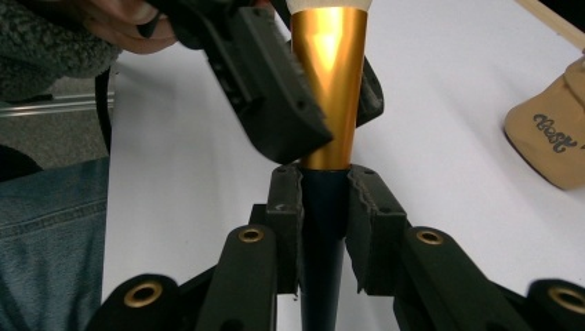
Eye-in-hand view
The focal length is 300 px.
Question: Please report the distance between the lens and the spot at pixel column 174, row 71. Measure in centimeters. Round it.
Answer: 25cm

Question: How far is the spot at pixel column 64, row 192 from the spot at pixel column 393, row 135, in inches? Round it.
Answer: 11in

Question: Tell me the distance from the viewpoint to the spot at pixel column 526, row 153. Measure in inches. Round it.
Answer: 9in

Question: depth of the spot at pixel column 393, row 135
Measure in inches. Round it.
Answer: 10in

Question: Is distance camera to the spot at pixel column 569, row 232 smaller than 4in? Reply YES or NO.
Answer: NO

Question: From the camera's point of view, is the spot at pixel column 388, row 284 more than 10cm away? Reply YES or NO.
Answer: NO

